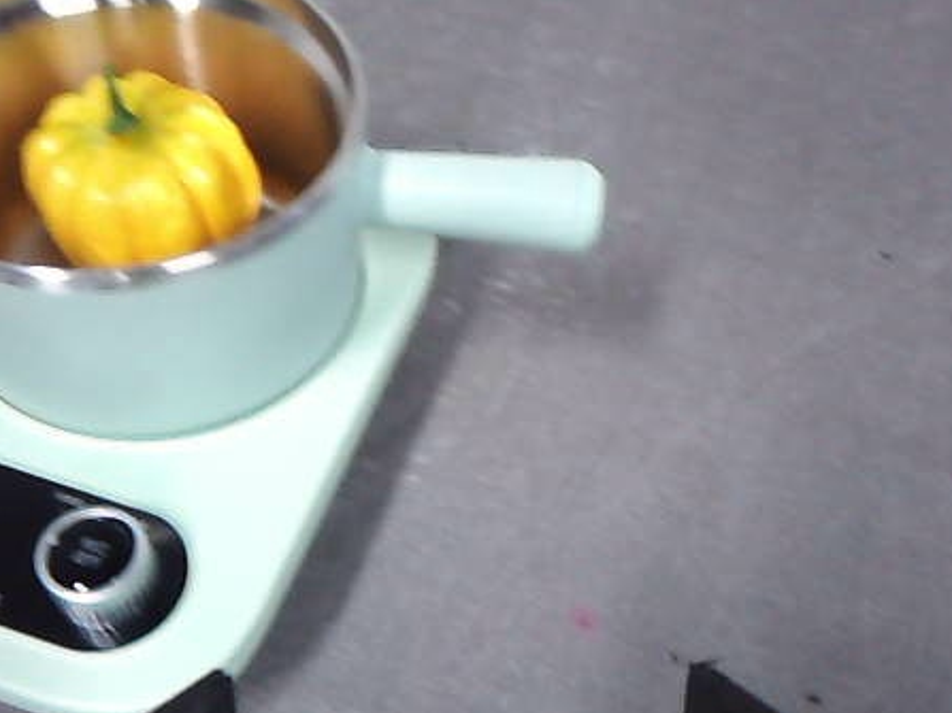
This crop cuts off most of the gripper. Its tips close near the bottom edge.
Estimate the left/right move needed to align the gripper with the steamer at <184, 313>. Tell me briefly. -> 8.2 centimetres left, more or less.
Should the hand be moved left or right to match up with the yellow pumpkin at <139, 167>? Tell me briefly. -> From what I can see, left.
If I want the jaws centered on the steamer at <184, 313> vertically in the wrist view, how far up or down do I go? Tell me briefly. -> Moving 1.1 centimetres up aligns it.
